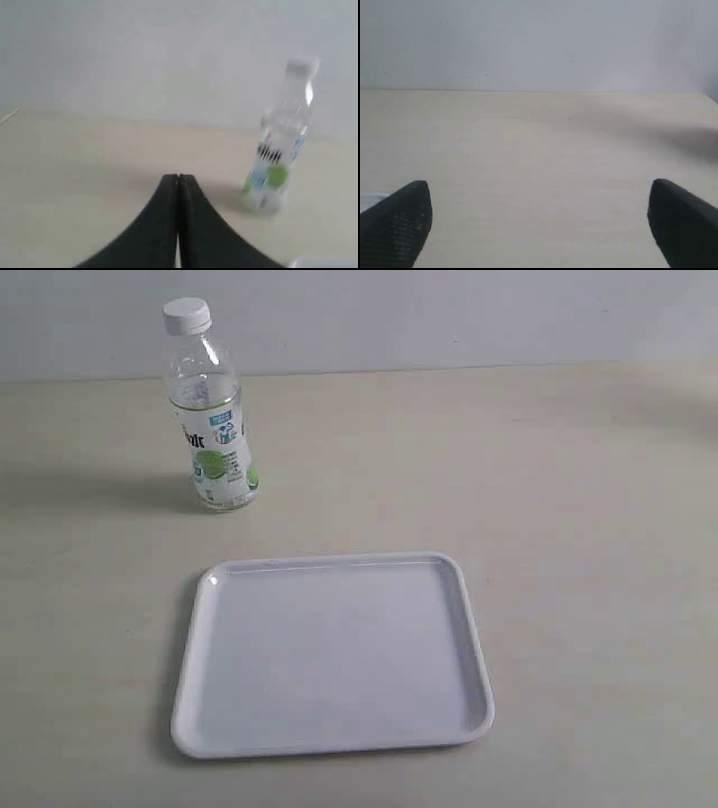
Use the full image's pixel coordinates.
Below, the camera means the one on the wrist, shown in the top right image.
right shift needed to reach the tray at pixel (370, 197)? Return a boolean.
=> false
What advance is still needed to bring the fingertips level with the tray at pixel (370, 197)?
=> 210 mm
